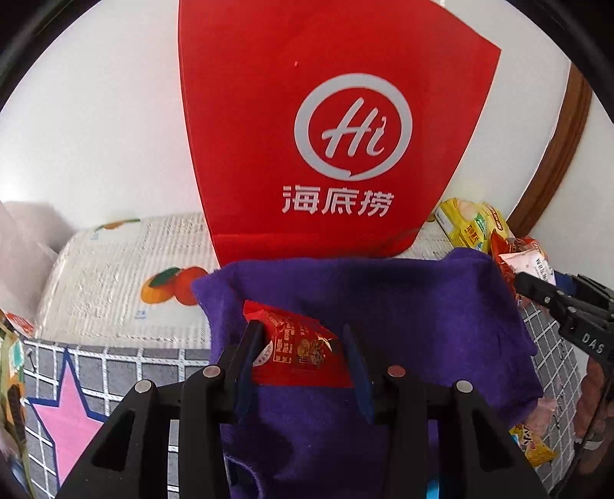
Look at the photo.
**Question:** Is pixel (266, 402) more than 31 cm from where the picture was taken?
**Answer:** Nope.

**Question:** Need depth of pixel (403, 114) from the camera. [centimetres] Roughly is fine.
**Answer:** Roughly 13 cm.

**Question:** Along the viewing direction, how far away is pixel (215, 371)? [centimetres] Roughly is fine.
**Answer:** Roughly 7 cm.

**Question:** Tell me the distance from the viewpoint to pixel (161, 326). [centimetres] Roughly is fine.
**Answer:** Roughly 19 cm.

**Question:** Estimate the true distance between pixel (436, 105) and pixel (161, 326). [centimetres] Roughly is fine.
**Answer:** Roughly 30 cm.

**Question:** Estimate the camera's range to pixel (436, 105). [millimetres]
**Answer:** Roughly 119 mm.

